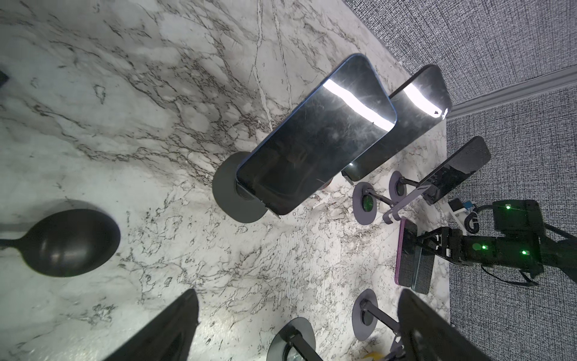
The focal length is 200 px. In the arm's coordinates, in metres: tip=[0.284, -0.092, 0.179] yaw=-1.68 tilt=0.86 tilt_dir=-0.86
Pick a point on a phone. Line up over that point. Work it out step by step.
Phone: pixel (345, 115)
Spot straight below the gripper: (203, 248)
Offset right in the picture: about 0.068 m
Offset up in the picture: about 0.110 m
Picture right, in the arm's axes = (cos(yaw), sin(yaw)) = (cos(-1.68), sin(-1.68)) = (-0.109, -0.994)
Picture up, in the arm's axes = (-sin(yaw), cos(yaw)) = (0.994, -0.109)
Move = offset right * picture right + offset up * picture up = 0.068 * (-0.109, -0.994) + 0.110 * (0.994, -0.109) = (0.102, -0.080) m
Target = tip + move = (0.284, -0.092) + (0.102, -0.080) = (0.386, -0.172) m
Distance to move = sqrt(0.102^2 + (-0.080)^2) = 0.130 m
Lined up already (within 0.02 m)? 0.130 >= 0.02, so no
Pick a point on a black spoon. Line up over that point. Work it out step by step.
Black spoon: pixel (71, 242)
Spot straight below the gripper: (203, 248)
Offset right in the picture: about -0.098 m
Offset up in the picture: about 0.017 m
Picture right, in the arm's axes = (cos(yaw), sin(yaw)) = (cos(-1.68), sin(-1.68)) = (-0.109, -0.994)
Picture up, in the arm's axes = (-sin(yaw), cos(yaw)) = (0.994, -0.109)
Move = offset right * picture right + offset up * picture up = -0.098 * (-0.109, -0.994) + 0.017 * (0.994, -0.109) = (0.028, 0.096) m
Target = tip + move = (0.284, -0.092) + (0.028, 0.096) = (0.312, 0.004) m
Distance to move = sqrt(0.028^2 + 0.096^2) = 0.100 m
Lined up already (within 0.02 m)? 0.100 >= 0.02, so no
